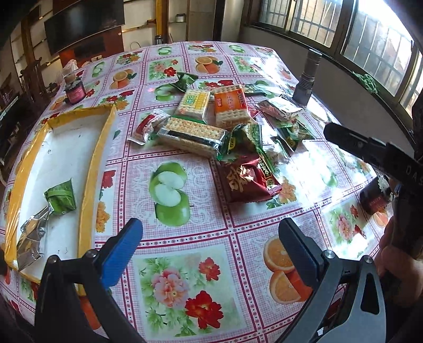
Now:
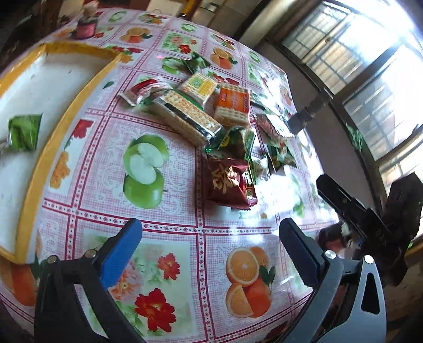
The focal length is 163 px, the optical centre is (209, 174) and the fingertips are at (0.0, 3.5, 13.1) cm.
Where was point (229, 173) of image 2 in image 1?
[241, 172]
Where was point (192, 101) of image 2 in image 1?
[191, 120]
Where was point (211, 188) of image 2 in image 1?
[230, 191]
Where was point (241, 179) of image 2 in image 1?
[256, 172]
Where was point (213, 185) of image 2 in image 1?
[231, 187]
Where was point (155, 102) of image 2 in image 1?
[159, 135]
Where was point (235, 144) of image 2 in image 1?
[242, 142]
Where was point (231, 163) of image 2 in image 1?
[242, 162]
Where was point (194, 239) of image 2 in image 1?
[227, 240]
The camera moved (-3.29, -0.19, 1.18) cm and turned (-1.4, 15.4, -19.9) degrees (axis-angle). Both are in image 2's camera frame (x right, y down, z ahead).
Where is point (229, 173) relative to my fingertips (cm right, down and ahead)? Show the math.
In image 1: (241, 172)
Lens distortion: small
With the camera's turn undone = (241, 172) rotated by (1.4, -15.4, 19.9) degrees = (197, 171)
Parallax in x = 197 − 229 = -32 px
Pixels from centre = 197 − 209 = -12 px
Depth = (focal length × move right − pixels from centre × move ahead) / parallax = (163 × (-3.29) − (-12) × 1.18) / (-32) = (-536.27 − (-14.16)) / (-32) = -522.11 / (-32) = 16.3 cm
Right of the camera = (x − centre x) × depth / focal length = (229 − 209) × 16.3 / 163 = 2.0 cm
Down from the camera = (y − centre y) × depth / focal length = (173 − 174) × 16.3 / 163 = -0.1 cm
From the fingertips = (right, down, depth) − fingertips = (2.0, -0.1, 16.3) − (0.0, 3.5, 13.1) = (2.0, -3.6, 3.2) cm
Between the fingers? no
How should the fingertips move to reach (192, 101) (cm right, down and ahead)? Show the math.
In image 1: (191, 120)
Lens distortion: too large to triangulate
Estimated depth ≈ 21.3 cm
Right of the camera ≈ -2.5 cm
Down from the camera ≈ -10.2 cm
From the fingertips = (right, down, depth) − fingertips = (-2.5, -10.2, 21.3) − (0.0, 3.5, 13.1) = (-2.5, -13.7, 8.2) cm
Between the fingers? no
